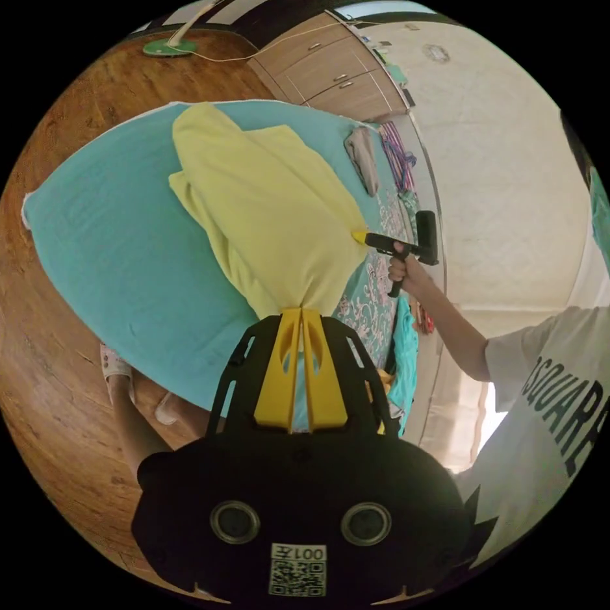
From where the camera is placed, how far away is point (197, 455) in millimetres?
40

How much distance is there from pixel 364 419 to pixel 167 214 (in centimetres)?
19.9

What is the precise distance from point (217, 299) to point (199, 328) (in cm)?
3.3

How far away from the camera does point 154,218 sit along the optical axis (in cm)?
11.5

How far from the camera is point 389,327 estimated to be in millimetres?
682

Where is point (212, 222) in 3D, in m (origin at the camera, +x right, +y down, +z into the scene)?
(-0.084, -0.076, 0.145)

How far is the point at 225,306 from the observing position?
0.567ft

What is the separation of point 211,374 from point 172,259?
11.1 centimetres

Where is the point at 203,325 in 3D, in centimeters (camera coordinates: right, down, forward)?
(-9.4, 1.8, 15.3)

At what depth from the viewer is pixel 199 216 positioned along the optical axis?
0.456 ft

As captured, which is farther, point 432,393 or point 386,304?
point 432,393

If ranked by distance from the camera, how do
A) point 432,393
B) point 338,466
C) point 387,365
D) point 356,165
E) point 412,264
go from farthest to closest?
point 432,393
point 387,365
point 356,165
point 412,264
point 338,466

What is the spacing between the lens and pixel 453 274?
1.517 meters

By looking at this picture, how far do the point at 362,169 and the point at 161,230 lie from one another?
1.918ft

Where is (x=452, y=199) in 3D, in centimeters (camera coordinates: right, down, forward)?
(118.9, -87.4, 104.3)

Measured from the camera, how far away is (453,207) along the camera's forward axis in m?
1.085

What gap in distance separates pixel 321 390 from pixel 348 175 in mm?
549

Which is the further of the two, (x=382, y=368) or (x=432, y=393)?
(x=432, y=393)

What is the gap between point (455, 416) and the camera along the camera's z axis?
3.461ft

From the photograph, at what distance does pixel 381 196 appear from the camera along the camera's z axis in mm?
696

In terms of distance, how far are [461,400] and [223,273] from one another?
195.2 cm

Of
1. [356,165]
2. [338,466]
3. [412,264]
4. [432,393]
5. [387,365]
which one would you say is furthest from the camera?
[432,393]

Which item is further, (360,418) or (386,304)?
(386,304)
